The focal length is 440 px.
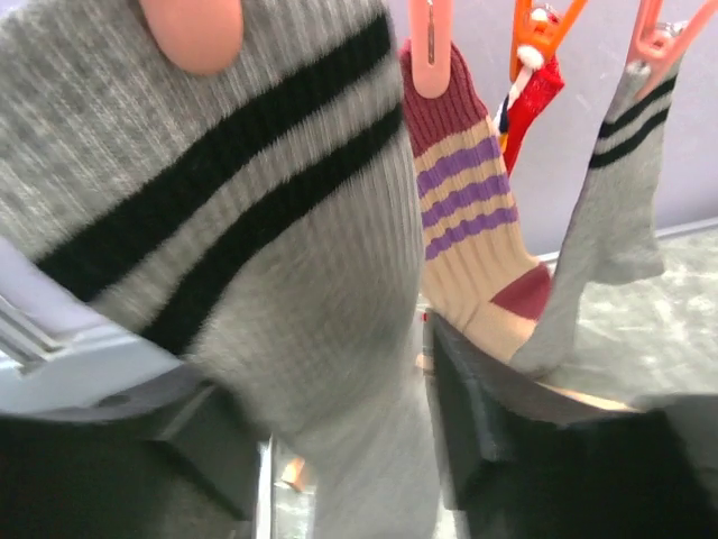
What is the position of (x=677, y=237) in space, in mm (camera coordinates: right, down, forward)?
(354, -34, 498)

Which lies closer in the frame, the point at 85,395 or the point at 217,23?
the point at 217,23

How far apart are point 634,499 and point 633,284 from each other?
1.634ft

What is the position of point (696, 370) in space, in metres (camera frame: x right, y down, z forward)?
(0.296, 0.092, 0.393)

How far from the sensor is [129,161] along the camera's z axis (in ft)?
0.212

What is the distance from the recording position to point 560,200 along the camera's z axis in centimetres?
49.3

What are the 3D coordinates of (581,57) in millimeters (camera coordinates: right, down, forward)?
(190, -186, 388)

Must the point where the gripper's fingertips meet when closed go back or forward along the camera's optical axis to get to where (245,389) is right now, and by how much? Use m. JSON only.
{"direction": "back", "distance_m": 0.051}

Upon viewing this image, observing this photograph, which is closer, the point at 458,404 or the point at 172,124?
the point at 172,124

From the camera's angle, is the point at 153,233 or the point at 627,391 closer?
the point at 153,233

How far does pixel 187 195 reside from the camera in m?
0.071

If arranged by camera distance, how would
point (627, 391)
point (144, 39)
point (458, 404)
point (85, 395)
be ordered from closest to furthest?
point (144, 39)
point (458, 404)
point (627, 391)
point (85, 395)

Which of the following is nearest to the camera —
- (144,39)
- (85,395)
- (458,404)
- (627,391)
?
(144,39)

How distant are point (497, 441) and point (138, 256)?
6.5cm

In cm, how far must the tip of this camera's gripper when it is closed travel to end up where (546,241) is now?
44.3

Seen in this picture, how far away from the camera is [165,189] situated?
6.8cm

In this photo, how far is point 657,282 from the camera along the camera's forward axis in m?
0.462

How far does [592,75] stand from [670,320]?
0.812 ft

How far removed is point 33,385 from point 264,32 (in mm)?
600

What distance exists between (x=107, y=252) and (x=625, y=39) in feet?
1.499

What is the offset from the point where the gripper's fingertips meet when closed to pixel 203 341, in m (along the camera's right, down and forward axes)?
(-0.026, -0.004, -0.064)

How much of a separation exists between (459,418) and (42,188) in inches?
3.47

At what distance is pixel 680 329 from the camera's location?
42.1 centimetres

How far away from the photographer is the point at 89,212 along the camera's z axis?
6.5cm

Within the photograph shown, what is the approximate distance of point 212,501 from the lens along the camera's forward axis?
88 mm

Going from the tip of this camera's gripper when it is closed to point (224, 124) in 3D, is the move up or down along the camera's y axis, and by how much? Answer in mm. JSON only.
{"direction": "up", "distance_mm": 41}

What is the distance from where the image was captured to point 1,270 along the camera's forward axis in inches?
18.23
